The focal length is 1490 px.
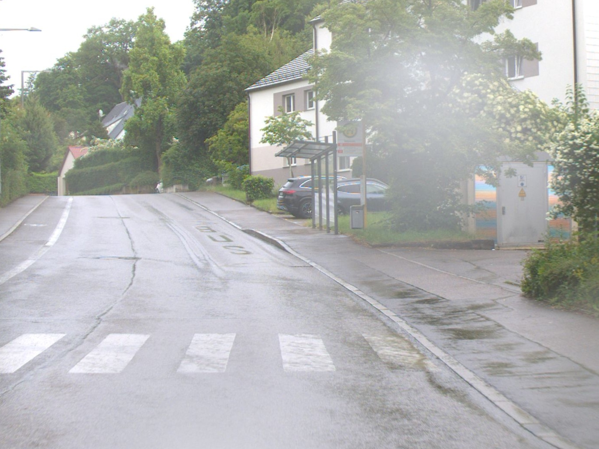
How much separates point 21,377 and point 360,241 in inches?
1041

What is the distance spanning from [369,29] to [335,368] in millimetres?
25664

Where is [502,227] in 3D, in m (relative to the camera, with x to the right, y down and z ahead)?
(5.80, 0.09, 42.50)

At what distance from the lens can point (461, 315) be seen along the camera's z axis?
64.2 ft

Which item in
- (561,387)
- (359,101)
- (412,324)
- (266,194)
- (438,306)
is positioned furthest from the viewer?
(266,194)

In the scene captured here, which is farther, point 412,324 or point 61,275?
point 61,275

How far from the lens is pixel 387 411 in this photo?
36.7 ft

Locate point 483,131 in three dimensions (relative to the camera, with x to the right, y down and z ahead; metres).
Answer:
(4.94, -2.49, 39.86)

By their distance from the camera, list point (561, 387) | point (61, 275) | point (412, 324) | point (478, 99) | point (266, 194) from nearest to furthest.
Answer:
point (561, 387) → point (412, 324) → point (61, 275) → point (478, 99) → point (266, 194)

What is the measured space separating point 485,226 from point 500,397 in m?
30.7

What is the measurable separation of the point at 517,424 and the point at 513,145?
30.5 metres

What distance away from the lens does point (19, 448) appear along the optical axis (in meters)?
9.55

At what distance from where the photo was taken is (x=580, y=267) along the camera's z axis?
19.9m

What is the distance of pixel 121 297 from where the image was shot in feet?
75.2

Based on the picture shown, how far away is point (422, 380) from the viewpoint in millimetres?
13132

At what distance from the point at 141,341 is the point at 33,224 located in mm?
33669

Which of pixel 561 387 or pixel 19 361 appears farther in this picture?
pixel 19 361

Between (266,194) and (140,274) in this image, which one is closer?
(140,274)

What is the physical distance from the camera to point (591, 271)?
19.5 meters

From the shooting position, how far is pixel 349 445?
9697 mm

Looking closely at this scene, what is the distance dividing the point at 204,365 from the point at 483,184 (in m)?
28.9

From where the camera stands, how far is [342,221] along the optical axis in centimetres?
4518

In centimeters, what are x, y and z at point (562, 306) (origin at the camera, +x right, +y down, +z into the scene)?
(353, 110, 1993)
